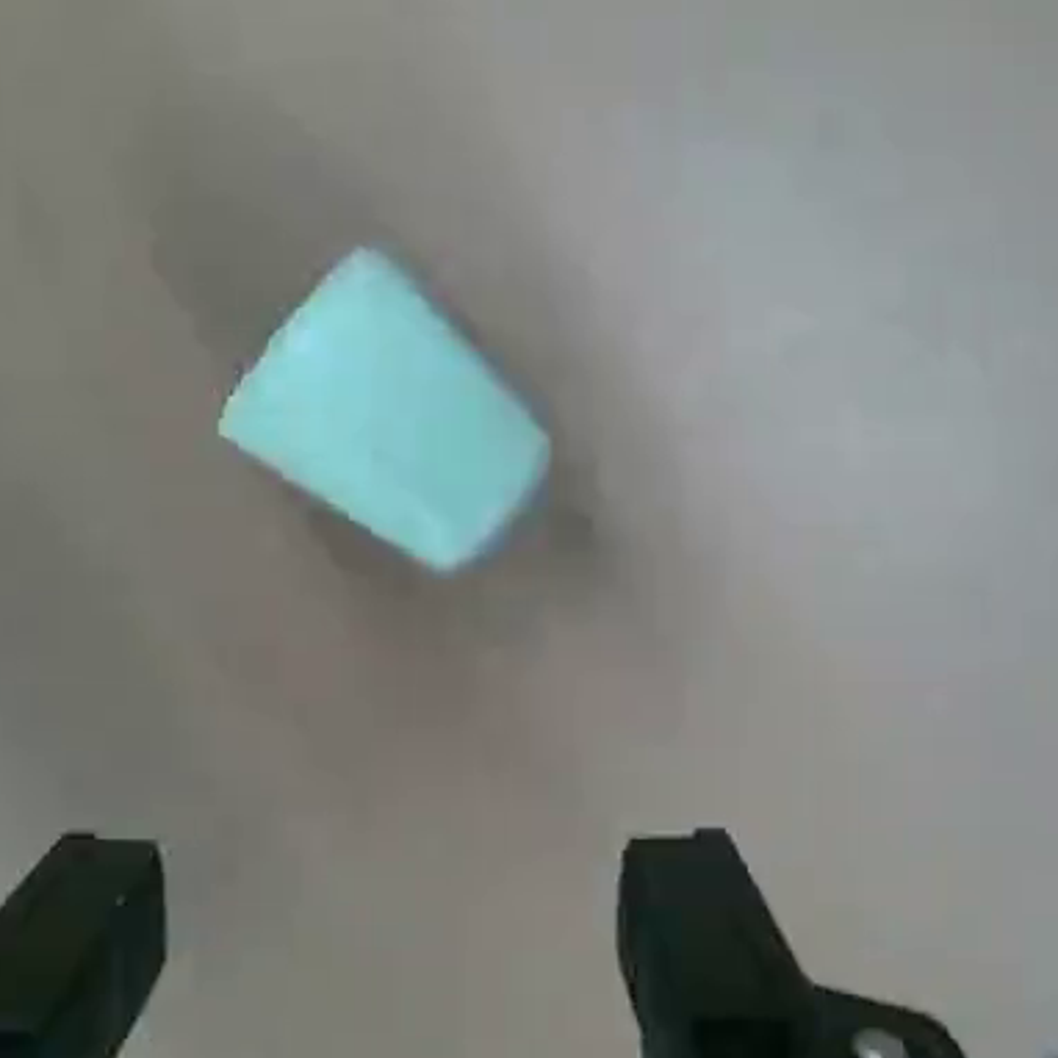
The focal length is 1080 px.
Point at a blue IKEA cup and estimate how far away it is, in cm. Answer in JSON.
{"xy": [369, 402], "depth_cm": 30.9}
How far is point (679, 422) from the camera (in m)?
0.36
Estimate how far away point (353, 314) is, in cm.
30.5
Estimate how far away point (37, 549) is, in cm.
40.1
